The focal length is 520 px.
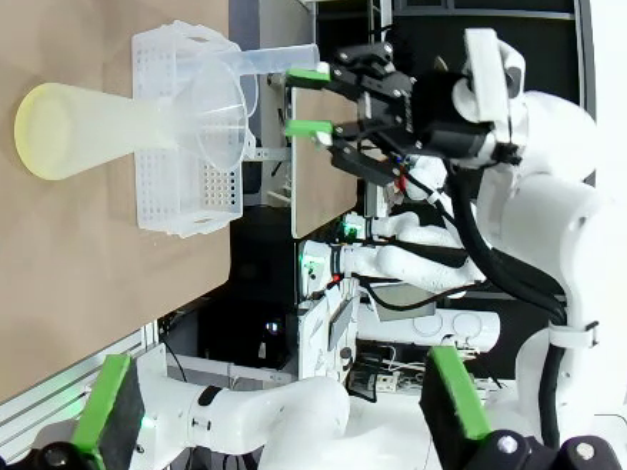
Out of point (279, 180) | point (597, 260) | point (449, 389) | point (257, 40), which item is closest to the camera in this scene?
point (449, 389)

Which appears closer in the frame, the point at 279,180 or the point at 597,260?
the point at 597,260

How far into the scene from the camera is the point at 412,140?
454mm

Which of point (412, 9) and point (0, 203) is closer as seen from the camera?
point (0, 203)

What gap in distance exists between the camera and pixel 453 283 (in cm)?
186.8

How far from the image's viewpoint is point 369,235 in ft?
9.23

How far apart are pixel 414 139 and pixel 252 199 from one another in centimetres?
244.0

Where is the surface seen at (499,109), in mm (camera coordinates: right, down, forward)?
(145, -97, 378)

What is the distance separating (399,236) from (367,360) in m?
2.09

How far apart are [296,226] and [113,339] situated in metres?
1.26

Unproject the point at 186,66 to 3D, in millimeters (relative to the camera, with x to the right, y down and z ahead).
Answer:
(-182, -243, 704)

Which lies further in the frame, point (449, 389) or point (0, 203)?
point (0, 203)

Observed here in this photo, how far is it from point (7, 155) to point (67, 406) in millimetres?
457

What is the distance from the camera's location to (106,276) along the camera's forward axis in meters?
0.62

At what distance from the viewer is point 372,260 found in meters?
1.89

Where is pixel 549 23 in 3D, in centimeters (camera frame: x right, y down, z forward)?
(239.8, -209.5, 454.0)

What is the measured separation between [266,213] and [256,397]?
57.96 inches

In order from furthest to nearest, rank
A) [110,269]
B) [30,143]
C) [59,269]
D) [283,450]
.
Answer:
[283,450]
[110,269]
[59,269]
[30,143]

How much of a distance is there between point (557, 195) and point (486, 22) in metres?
4.98

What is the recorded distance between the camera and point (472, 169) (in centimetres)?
49.2

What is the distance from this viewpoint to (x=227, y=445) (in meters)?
0.80

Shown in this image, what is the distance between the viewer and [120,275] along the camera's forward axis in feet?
2.13

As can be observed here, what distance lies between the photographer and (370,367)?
15.001 feet
